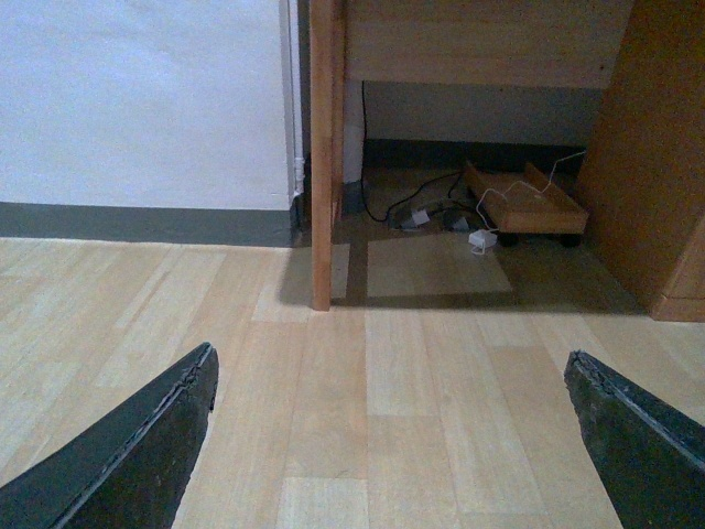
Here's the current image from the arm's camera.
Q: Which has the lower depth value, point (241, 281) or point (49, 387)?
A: point (49, 387)
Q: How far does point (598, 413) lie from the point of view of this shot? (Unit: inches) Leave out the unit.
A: 3.5
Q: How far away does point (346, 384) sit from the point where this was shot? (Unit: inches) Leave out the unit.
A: 31.5
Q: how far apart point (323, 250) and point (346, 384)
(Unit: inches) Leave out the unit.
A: 11.1
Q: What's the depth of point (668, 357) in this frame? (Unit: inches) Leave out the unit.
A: 34.8
